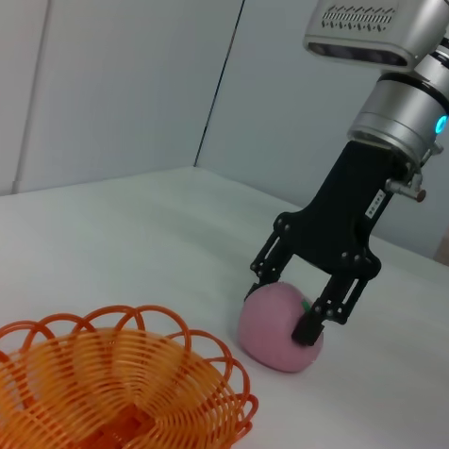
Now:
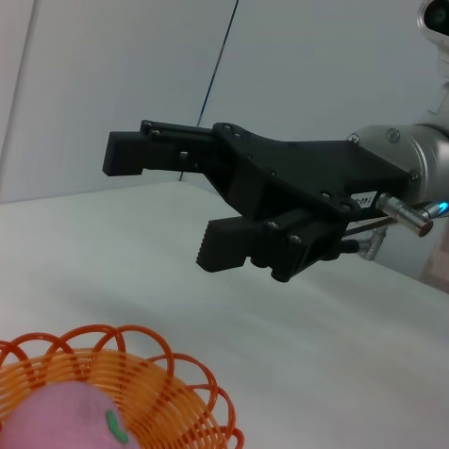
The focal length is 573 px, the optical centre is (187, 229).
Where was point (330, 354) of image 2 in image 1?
[344, 330]
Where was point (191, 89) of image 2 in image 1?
[203, 74]
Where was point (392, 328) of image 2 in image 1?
[406, 305]
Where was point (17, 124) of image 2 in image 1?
[35, 115]
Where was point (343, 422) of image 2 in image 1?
[356, 393]
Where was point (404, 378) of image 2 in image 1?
[416, 352]
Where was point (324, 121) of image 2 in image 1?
[337, 101]
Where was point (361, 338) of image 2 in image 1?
[375, 314]
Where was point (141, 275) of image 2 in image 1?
[159, 259]
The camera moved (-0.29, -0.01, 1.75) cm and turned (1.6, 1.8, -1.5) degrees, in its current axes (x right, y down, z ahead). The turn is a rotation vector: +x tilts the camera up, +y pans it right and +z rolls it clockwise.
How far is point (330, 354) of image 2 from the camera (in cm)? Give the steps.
In image 1: (344, 330)
Lens distortion: small
Corrected for the turn = (344, 330) rotated by (-1.6, -1.8, 1.5) degrees = (323, 350)
Disparity in x = 323 - 330 = -7 px, too small to triangulate
Depth ≈ 49.6 cm
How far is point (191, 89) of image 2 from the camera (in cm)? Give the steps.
In image 1: (203, 74)
Lens distortion: small
Corrected for the turn = (203, 74) rotated by (-1.6, -1.8, 1.5) degrees = (189, 91)
Disparity in x = 189 - 191 = -2 px, too small to triangulate
Depth ≈ 83.0 cm
